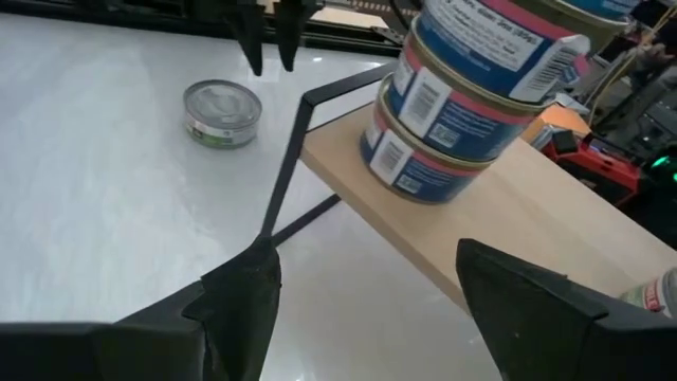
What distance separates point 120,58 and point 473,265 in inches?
20.36

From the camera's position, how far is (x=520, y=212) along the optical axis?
253 millimetres

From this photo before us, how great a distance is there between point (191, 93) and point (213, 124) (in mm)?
52

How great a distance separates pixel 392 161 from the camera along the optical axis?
206 millimetres

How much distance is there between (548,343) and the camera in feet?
0.221

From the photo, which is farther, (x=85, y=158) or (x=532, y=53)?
(x=85, y=158)

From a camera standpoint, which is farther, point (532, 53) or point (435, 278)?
point (435, 278)

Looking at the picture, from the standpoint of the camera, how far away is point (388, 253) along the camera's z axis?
0.382 meters

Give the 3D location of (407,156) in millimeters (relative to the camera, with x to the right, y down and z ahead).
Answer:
(39, -21, 197)

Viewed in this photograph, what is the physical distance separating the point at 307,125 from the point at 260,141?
235 mm

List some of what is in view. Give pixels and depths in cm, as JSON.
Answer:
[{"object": "single tin", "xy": [222, 113], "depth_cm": 40.2}]

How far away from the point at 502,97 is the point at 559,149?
1876 mm

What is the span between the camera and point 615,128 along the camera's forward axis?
233.0 centimetres

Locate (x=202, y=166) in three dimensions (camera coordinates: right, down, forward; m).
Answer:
(-0.152, -0.028, 0.378)

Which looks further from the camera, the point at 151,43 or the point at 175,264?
the point at 151,43

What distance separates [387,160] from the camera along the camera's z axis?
20.9 centimetres

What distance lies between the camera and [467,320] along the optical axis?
0.357 m

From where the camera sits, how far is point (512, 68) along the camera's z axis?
14.7 cm
